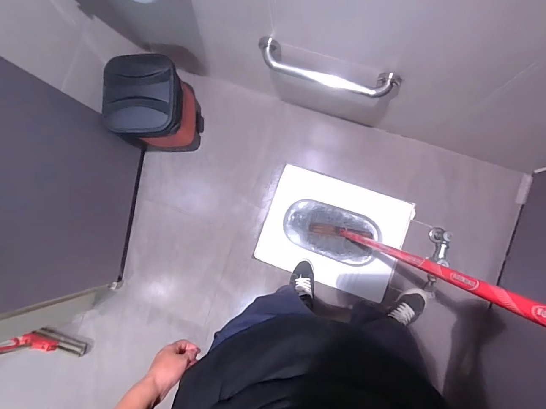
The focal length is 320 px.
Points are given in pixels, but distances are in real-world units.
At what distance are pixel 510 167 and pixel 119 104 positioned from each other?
1436 mm

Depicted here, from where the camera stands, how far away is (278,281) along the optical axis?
1.29 meters

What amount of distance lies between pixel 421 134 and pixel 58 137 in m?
1.32

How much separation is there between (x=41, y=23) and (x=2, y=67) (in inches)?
19.93

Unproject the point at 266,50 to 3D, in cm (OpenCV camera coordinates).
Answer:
(-1.8, -46.1, 95.8)

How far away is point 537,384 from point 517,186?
68.9cm

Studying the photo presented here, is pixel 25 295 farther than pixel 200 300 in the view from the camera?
No

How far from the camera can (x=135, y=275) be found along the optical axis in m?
1.36

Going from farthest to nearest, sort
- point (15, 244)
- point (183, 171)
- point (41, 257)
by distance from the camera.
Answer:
point (183, 171), point (41, 257), point (15, 244)

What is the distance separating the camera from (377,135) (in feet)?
4.15

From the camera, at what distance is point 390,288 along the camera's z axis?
1265 millimetres

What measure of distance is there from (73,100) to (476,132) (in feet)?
4.65

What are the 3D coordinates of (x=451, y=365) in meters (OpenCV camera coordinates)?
(0.710, 0.642, 1.276)

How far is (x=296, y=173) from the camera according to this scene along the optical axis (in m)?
1.34

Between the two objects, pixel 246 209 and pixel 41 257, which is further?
pixel 246 209

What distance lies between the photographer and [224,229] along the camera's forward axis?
1.35 m

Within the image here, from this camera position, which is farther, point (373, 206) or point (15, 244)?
point (373, 206)

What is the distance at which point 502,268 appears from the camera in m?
1.22

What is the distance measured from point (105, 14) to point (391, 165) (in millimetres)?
1166

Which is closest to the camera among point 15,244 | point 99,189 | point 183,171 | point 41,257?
point 15,244

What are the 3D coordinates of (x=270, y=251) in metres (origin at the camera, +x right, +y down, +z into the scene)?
(-0.010, 0.193, 1.312)

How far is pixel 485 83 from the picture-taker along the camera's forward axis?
3.293 feet

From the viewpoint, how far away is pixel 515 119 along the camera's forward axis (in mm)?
1061
